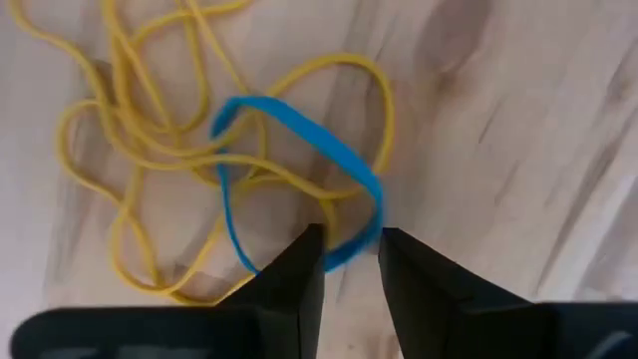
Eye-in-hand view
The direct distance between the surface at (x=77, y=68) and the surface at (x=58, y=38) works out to 0.011 meters.
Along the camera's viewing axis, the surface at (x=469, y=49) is 0.093 meters out.
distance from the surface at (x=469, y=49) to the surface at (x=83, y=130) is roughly 0.129 meters
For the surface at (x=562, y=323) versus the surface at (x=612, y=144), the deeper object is the surface at (x=612, y=144).
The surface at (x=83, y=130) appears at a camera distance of 0.111 meters.
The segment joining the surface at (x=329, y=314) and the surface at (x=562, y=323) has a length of 0.087 meters.
